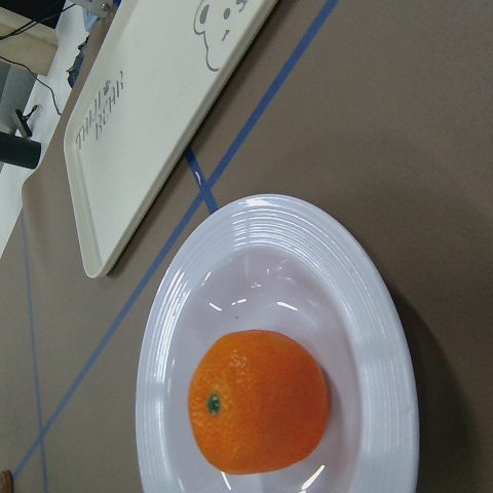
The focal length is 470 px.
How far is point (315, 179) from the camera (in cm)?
28.3
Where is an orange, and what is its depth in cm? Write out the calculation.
Position in the image: (257, 392)
Edge pixels: (246, 330), (269, 470)
Size in pixels = sqrt((269 - 246)^2 + (470 - 330)^2) = 142 px
Physical size ≈ 6.5 cm
Distance = focal length * physical size / size in pixels = 470 * 6.5 / 142 = 21.5 cm
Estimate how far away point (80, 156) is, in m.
0.597
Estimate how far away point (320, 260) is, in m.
0.224
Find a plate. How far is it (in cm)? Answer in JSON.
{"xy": [271, 264], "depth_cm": 26.3}
